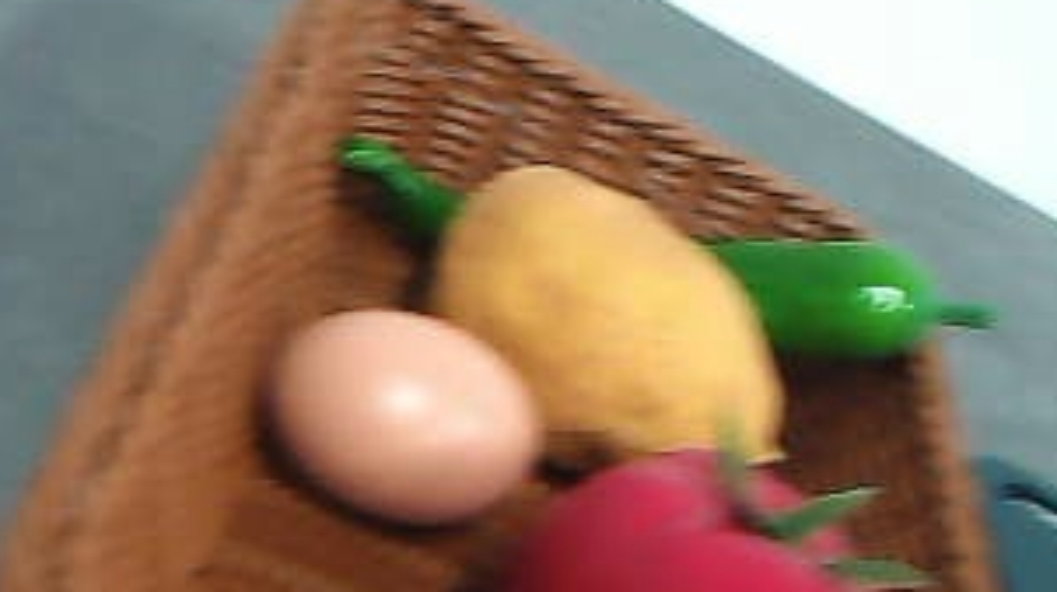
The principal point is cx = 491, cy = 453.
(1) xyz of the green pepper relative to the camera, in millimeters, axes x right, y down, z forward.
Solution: (90, -43, 418)
